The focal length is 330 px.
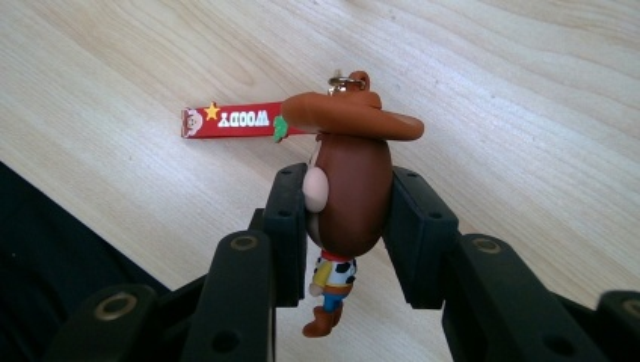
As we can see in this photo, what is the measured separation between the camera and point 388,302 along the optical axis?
7.68 inches

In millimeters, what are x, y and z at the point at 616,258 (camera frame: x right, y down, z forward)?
(168, 44, 184)

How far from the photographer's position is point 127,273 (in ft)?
0.873

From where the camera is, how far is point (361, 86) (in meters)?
0.095

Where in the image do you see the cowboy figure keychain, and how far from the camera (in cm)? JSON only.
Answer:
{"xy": [347, 187], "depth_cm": 8.7}

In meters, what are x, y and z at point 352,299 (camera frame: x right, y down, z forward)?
(0.020, 0.071, 0.197)

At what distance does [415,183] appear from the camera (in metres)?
0.093

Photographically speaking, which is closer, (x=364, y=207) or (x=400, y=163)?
(x=364, y=207)

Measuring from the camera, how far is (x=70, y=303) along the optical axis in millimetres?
264

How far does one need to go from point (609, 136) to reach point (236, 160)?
0.709ft

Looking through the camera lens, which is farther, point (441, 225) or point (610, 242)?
point (610, 242)

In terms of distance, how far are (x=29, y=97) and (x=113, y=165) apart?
0.074 metres

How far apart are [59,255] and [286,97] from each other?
0.757 feet

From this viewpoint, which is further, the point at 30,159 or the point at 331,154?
the point at 30,159

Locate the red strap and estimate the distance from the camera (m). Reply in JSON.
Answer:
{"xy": [230, 119], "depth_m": 0.189}

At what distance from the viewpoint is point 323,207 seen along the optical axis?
87 mm

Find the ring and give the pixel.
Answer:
(340,79)

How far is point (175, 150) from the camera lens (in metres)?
0.204

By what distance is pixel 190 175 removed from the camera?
203mm

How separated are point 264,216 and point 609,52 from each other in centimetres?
22.3
